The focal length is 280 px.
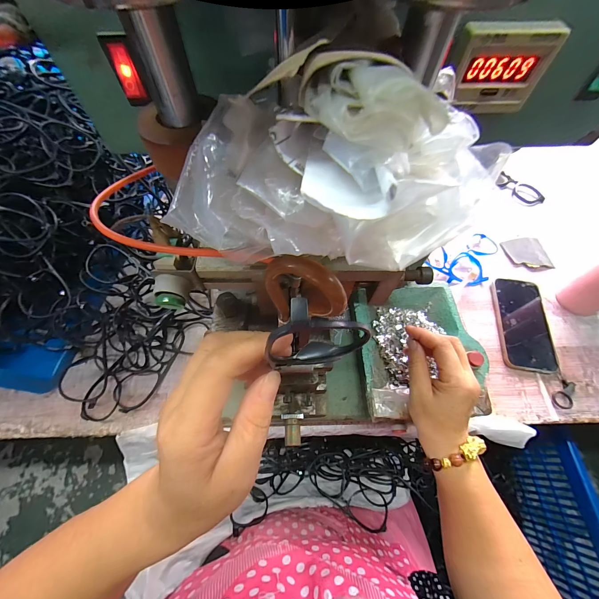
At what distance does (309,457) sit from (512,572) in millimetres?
301

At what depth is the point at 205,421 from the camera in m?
0.14

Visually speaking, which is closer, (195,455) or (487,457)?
(195,455)

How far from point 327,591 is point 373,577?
0.247 feet

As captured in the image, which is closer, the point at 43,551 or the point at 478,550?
the point at 43,551

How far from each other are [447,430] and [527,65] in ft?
0.95

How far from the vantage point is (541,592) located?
24.0cm

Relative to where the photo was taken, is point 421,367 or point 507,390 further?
point 507,390

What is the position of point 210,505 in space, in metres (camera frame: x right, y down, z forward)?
(-0.048, 0.112, 0.150)

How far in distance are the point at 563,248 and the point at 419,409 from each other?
1.493 feet

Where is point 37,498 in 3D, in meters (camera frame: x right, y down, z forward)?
(-0.912, 0.693, 0.959)

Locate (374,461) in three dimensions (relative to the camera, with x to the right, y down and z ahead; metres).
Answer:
(0.136, 0.293, 0.500)

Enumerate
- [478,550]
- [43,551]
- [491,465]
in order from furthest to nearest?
[491,465] → [478,550] → [43,551]

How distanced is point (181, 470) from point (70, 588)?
0.408 feet

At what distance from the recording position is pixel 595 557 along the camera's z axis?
2.016ft

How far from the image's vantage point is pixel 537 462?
2.514 ft

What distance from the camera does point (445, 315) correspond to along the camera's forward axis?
39.8cm

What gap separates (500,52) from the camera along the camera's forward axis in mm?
133

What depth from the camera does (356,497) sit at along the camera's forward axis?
1.536 feet

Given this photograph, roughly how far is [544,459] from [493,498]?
0.70 m

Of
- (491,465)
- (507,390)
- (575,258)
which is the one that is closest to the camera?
(507,390)

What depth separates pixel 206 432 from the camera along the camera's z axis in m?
0.14

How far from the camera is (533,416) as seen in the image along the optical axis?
39.7 cm
